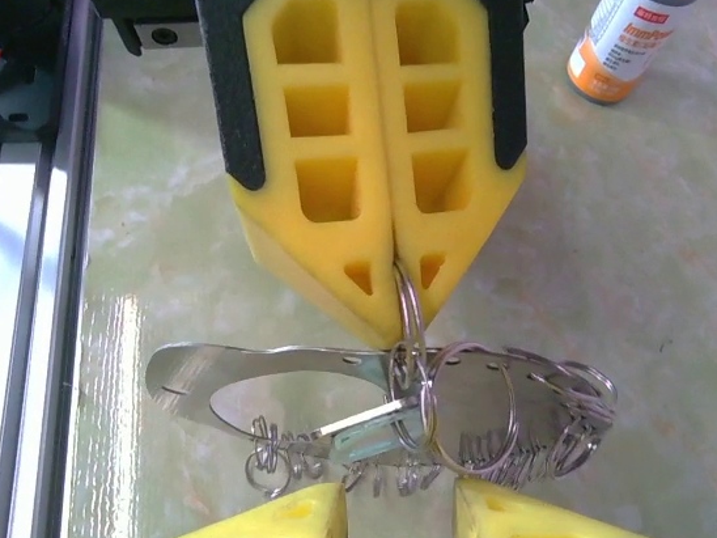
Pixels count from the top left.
Looking at this frame, how far are the fingertips from the vial at pixel 632,22 in inches?
I'd put it at 13.8 inches.
